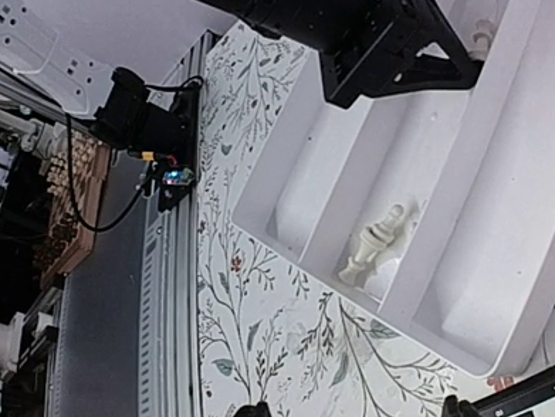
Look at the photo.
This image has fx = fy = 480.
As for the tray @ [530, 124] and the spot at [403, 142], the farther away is the spot at [403, 142].
